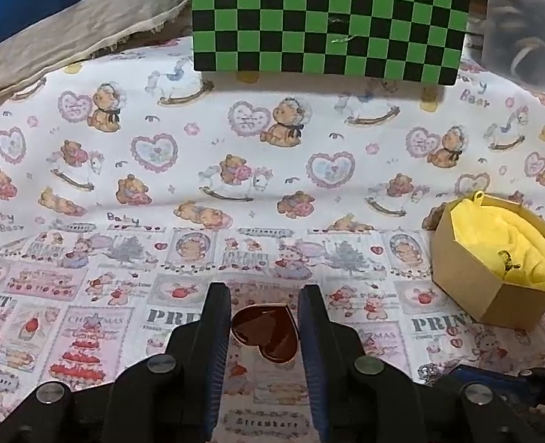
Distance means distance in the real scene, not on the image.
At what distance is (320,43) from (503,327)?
9.10 inches

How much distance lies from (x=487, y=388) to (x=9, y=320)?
279mm

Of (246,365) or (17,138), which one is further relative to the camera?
(17,138)

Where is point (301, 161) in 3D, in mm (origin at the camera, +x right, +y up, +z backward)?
(22, 44, -268)

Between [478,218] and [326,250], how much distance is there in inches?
5.30

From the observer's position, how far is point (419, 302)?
24.8 cm

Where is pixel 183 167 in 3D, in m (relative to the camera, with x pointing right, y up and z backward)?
(-0.066, 0.040, -0.267)

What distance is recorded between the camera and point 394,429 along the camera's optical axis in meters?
0.061

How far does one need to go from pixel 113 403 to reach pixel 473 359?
0.731 ft

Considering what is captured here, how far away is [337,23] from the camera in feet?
0.622

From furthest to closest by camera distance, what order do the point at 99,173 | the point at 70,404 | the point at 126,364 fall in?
1. the point at 99,173
2. the point at 126,364
3. the point at 70,404

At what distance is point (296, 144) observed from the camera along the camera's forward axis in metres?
0.261

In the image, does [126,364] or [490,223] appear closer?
[126,364]

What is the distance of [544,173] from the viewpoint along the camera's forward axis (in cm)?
28.1

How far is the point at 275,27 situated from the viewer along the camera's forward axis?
0.191 meters

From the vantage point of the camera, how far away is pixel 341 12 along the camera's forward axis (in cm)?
18.5

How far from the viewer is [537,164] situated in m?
0.277

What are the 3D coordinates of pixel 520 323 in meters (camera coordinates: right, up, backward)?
(0.180, -0.077, -0.217)

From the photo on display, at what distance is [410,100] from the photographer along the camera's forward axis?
24.1cm

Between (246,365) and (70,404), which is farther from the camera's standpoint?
(246,365)

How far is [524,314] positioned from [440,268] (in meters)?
0.076

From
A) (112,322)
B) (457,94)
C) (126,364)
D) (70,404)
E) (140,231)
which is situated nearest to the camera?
(70,404)

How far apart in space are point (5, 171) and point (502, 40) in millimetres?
450
